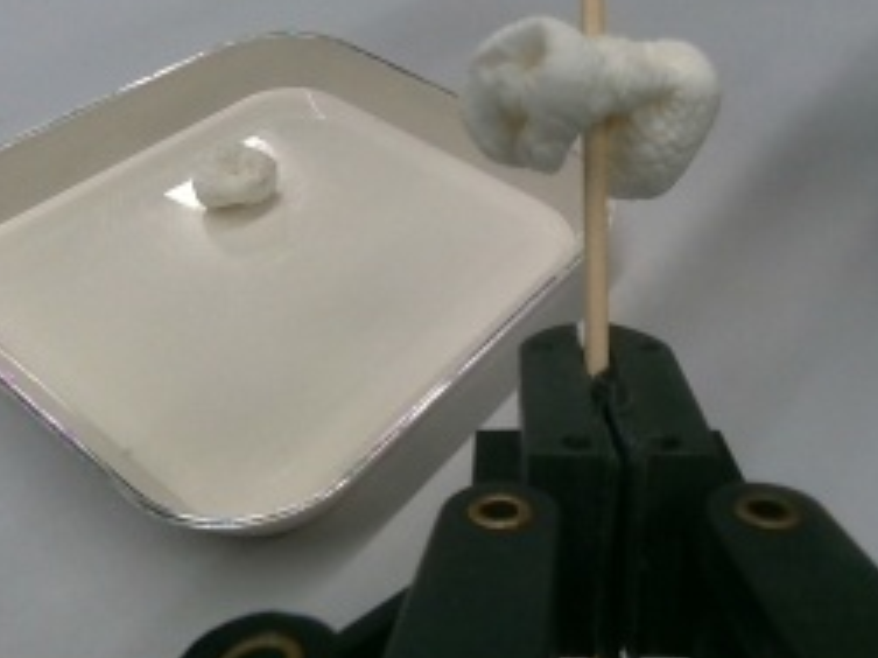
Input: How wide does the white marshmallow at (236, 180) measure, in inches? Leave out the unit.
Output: 0.9
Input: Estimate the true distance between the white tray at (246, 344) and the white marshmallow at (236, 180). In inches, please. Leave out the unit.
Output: 2.1
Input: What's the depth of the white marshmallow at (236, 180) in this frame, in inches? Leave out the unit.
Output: 8.4
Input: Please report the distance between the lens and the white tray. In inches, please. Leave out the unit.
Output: 7.5
